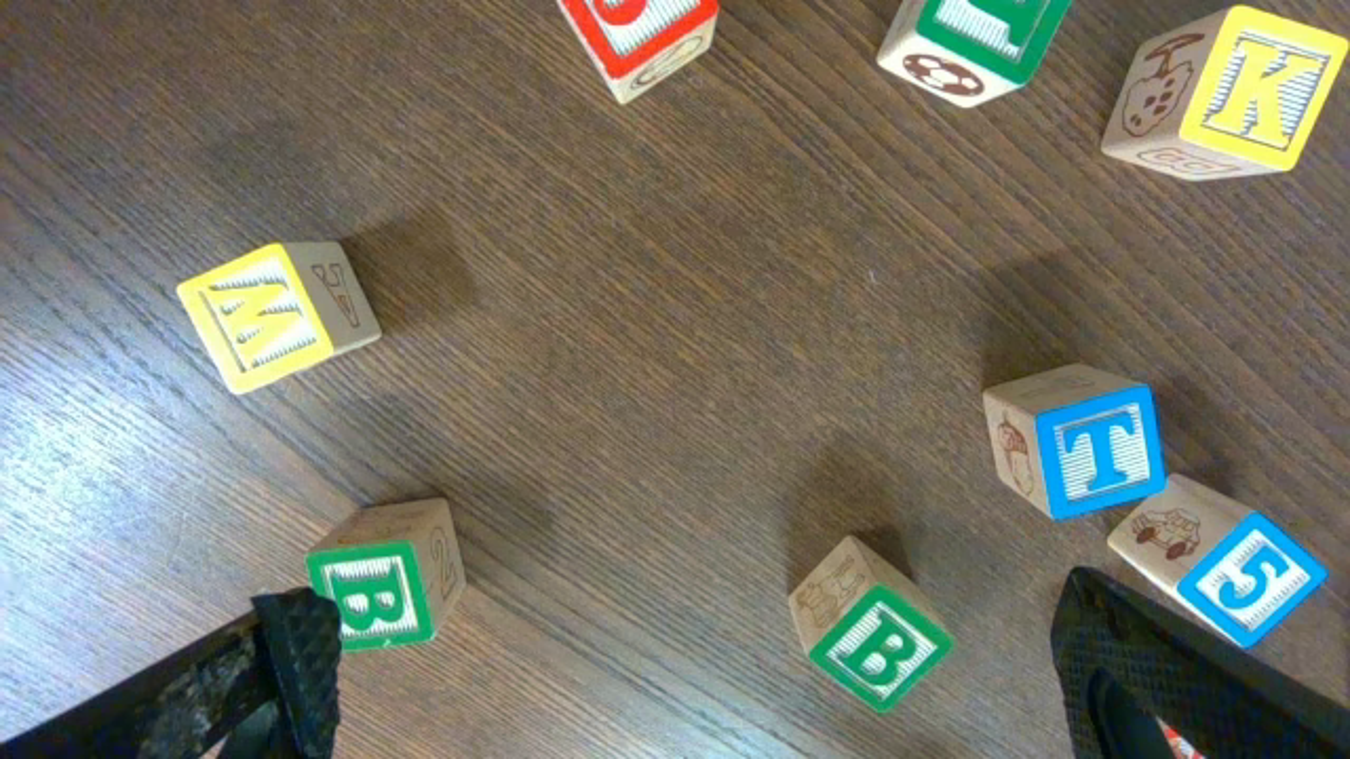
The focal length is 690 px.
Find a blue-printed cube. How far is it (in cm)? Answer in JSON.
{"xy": [1070, 418], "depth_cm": 17.4}
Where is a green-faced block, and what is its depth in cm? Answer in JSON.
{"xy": [874, 635], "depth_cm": 18.7}
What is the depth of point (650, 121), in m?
0.189
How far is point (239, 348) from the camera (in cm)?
17.1
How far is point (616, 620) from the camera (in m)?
0.219
